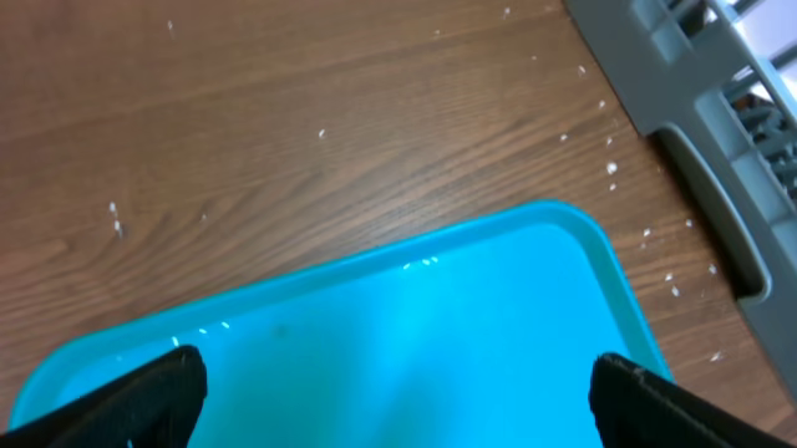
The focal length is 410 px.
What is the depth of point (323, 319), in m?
0.284
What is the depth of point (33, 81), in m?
0.311
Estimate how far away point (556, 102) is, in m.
0.355
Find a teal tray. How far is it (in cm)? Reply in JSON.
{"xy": [421, 344], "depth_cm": 28.7}
